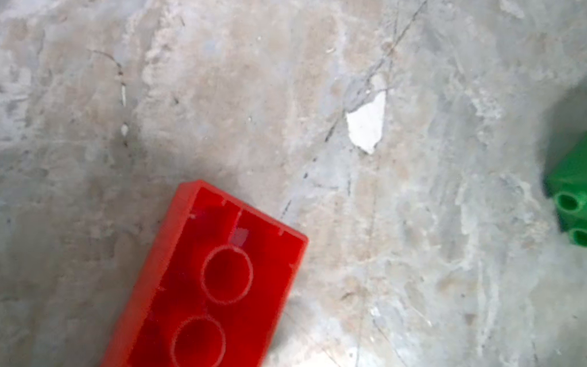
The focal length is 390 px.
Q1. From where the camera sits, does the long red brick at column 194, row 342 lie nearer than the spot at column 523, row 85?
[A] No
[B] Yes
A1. [B]

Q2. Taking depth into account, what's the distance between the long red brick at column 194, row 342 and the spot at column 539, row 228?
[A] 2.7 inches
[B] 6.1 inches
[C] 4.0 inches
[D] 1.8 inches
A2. [B]

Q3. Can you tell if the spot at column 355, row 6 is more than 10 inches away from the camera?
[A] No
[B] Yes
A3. [A]

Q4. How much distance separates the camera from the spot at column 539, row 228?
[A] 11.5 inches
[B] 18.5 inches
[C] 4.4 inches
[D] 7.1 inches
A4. [D]

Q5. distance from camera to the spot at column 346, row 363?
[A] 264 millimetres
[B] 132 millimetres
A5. [B]

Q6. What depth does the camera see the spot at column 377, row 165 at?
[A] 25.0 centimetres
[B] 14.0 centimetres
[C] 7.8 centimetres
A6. [B]

